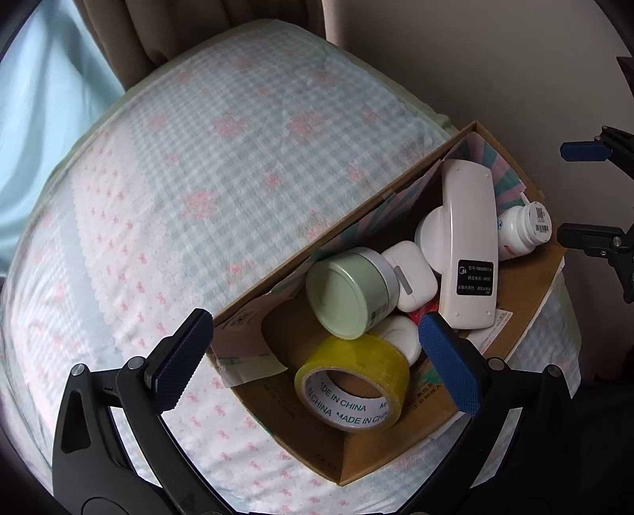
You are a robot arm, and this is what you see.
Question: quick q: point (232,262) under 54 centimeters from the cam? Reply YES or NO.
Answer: YES

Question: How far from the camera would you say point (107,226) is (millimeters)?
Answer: 272 millimeters

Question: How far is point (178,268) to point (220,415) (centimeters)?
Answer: 18.6 centimeters

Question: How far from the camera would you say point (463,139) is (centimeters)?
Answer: 19.3 centimeters

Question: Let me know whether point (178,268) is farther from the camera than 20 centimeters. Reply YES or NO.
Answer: YES

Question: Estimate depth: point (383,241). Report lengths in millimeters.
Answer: 255 millimeters

